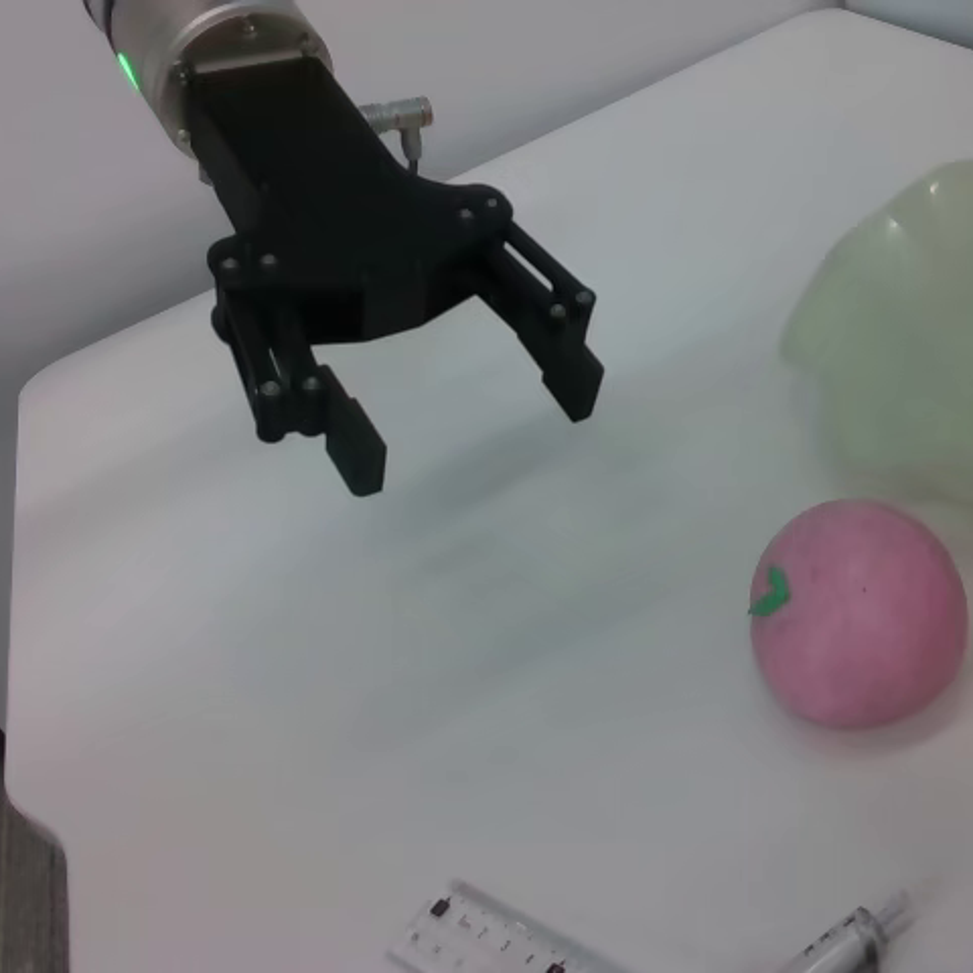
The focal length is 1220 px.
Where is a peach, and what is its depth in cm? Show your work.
Location: (858, 615)
Edges: (859, 501), (859, 728)
Span in pixels = 728 - 501 = 227 px
True span ≈ 6.6 cm
Distance = focal length × true span / span in pixels = 1220 × 6.6 / 227 = 35.5 cm
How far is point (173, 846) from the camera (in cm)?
42.0
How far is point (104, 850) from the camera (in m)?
0.428
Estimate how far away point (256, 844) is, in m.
0.409
